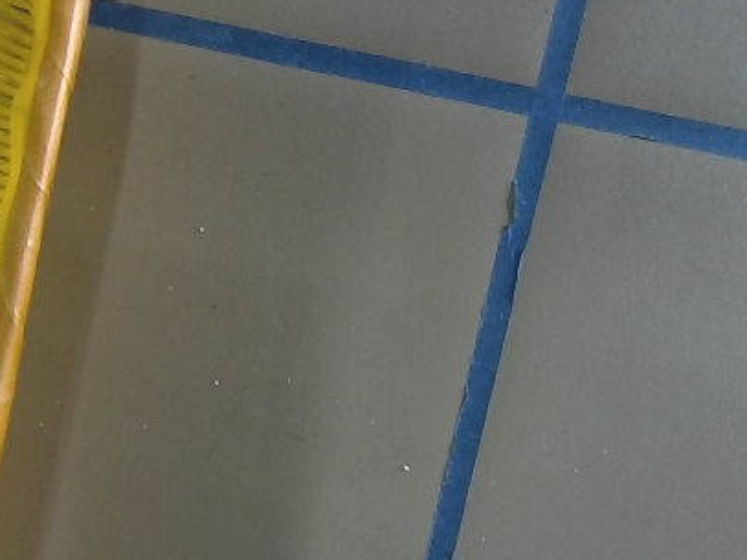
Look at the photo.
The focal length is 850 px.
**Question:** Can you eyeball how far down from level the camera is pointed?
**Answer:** about 84 deg

